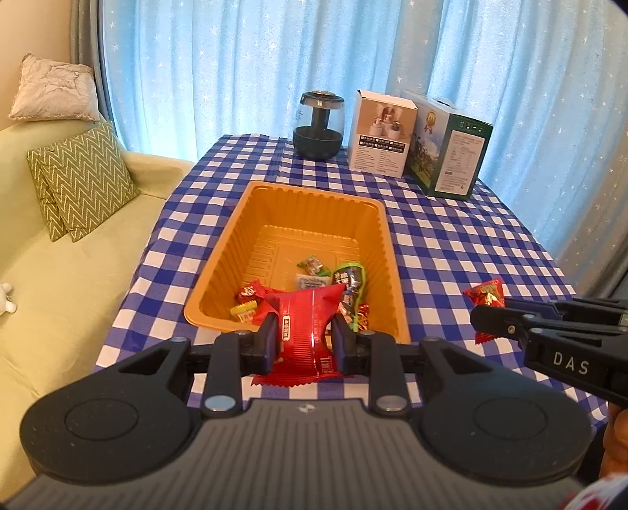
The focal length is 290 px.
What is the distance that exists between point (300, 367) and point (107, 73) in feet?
4.84

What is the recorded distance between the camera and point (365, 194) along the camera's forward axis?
592 millimetres

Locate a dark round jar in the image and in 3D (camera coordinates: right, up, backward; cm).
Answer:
(318, 128), at (3.1, 29.8, -68.4)

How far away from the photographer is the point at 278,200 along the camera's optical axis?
0.46 metres

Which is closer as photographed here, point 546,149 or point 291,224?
point 291,224

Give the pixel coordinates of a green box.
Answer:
(448, 147)

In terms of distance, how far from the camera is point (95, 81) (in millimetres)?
934

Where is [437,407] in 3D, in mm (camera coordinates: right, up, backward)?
(30, -36, -55)

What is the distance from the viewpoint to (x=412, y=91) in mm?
724

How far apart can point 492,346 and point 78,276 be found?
1073 mm

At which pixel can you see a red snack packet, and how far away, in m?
(306,326), 0.136 m

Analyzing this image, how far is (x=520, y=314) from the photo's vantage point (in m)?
0.14

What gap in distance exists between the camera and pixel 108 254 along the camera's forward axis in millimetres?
826

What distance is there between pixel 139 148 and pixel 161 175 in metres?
0.33

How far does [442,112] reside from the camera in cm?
53.1

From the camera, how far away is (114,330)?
11.21 inches

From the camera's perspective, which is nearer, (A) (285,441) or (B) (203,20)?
(A) (285,441)

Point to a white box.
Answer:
[383, 133]

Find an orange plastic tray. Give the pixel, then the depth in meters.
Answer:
[306,196], 0.451 meters

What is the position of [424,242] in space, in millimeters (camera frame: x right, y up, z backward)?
(210, 10, -492)

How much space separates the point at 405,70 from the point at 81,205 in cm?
118.7

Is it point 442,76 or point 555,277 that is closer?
point 555,277
